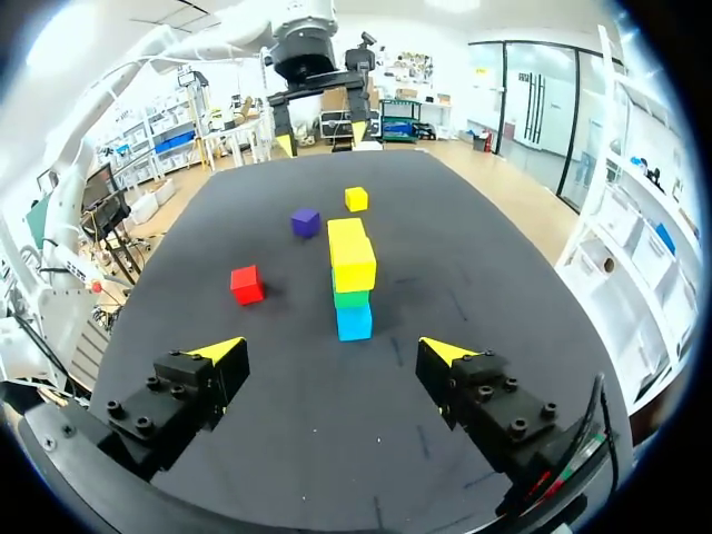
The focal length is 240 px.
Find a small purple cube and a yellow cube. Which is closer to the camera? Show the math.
Small purple cube: pixel (305, 219), depth ≈ 32.6 cm
Yellow cube: pixel (352, 256), depth ≈ 17.1 cm
Depths: 17.1 < 32.6
Closer to the camera: yellow cube
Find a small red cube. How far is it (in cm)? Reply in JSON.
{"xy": [246, 284], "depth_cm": 23.8}
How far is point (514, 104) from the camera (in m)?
2.565
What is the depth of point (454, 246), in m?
0.314
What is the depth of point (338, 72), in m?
0.242
